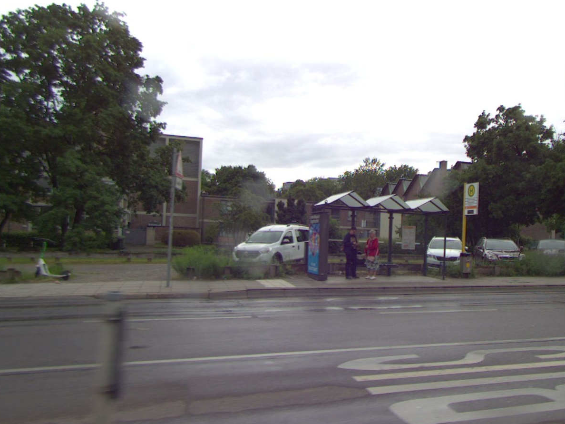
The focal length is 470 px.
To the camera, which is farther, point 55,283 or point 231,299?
point 55,283

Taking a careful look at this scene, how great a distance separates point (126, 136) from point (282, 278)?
2796cm

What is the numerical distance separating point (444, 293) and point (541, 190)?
22882 mm

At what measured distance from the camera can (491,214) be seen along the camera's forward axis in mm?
38521

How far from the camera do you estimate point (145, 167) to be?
37927 millimetres

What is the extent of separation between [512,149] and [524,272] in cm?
1987

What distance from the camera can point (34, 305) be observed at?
34.4ft

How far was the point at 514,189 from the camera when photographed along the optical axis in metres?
36.7

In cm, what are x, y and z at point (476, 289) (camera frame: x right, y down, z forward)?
(608, 231, 1403)

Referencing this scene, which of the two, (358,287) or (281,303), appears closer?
(281,303)

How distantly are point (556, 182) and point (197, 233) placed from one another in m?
43.5

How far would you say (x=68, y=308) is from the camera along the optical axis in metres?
10.1

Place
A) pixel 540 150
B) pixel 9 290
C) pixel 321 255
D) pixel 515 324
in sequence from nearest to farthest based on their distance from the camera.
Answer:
1. pixel 515 324
2. pixel 9 290
3. pixel 321 255
4. pixel 540 150

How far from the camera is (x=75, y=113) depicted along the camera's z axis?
33.0 m

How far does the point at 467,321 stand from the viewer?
324 inches

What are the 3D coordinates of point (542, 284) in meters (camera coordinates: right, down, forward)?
(8.61, 2.30, 14.67)

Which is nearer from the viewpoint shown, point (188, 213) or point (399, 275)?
point (399, 275)

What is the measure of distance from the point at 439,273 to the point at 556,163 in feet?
61.9

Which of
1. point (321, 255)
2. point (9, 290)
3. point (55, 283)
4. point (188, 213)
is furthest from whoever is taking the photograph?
point (188, 213)

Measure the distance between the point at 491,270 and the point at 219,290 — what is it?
11211mm

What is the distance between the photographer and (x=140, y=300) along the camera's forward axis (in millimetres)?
11820

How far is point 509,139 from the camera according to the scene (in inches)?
1358

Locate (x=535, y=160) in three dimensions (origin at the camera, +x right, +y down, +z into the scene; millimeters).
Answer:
(20629, -4075, 36498)
